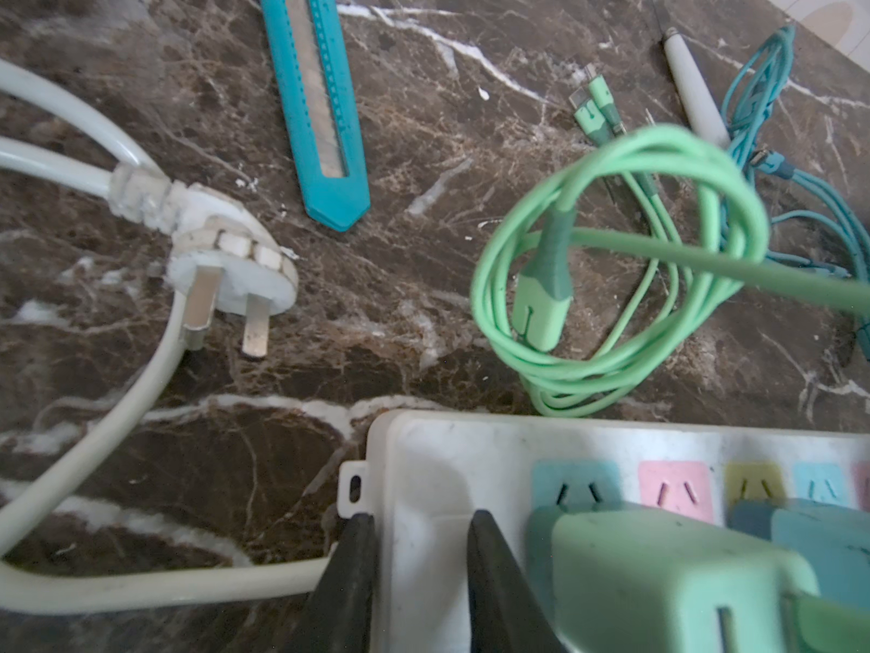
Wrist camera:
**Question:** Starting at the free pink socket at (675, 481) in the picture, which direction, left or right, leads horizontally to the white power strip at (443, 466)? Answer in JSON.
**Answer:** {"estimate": "left"}

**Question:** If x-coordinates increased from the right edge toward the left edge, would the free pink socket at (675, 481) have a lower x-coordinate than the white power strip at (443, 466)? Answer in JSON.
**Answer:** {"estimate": "yes"}

